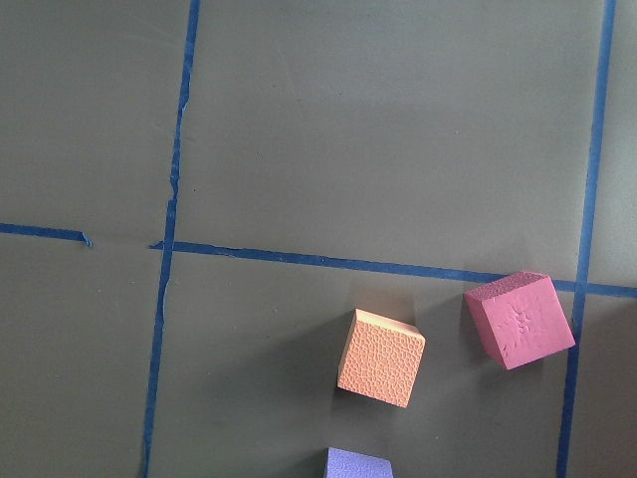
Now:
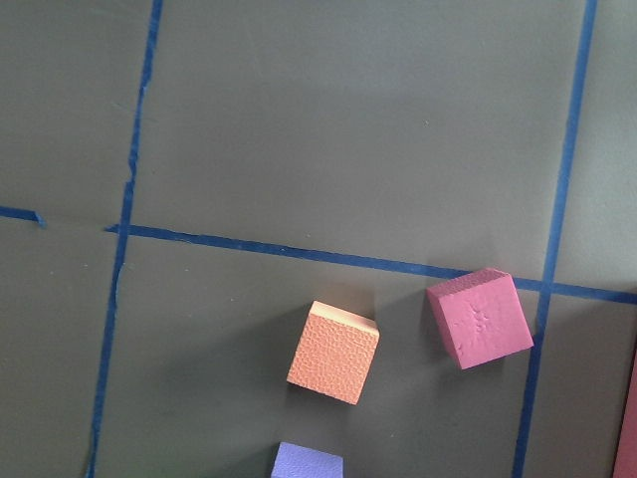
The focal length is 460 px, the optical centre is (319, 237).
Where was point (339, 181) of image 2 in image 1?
[375, 192]
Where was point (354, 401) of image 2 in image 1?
[405, 405]
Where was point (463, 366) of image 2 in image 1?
[508, 367]
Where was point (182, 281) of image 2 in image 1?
[226, 294]
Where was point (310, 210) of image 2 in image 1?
[348, 221]
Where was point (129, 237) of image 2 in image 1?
[174, 253]
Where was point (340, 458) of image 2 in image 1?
[388, 462]
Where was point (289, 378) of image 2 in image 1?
[340, 384]
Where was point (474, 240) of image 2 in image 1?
[508, 244]
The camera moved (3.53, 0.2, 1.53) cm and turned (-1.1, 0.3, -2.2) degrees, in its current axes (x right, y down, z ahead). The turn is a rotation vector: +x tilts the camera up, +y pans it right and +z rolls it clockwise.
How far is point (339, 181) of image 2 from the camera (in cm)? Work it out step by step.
Match in image 1: (375, 192)
Lens distortion: small
With the camera's turn undone = (375, 192) rotated by (1.1, -0.3, 2.2) degrees = (375, 185)
Disparity in x = 375 - 339 = 36 px
Pixels from centre = 375 - 319 = 56 px
Depth = (focal length · move right - pixels from centre · move ahead) / disparity = (460 · 3.53 - 56 · 1.53) / 36 = (1623.8 - 85.68) / 36 = 1538.12 / 36 = 42.7 cm
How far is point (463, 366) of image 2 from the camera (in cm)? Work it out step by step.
Match in image 1: (508, 367)
Lens distortion: small
With the camera's turn undone = (508, 367) rotated by (1.1, -0.3, 2.2) degrees = (499, 364)
Disparity in x = 499 - 463 = 36 px
Pixels from centre = 499 - 319 = 180 px
Depth = (focal length · move right - pixels from centre · move ahead) / disparity = (460 · 3.53 - 180 · 1.53) / 36 = (1623.8 - 275.4) / 36 = 1348.4 / 36 = 37.5 cm
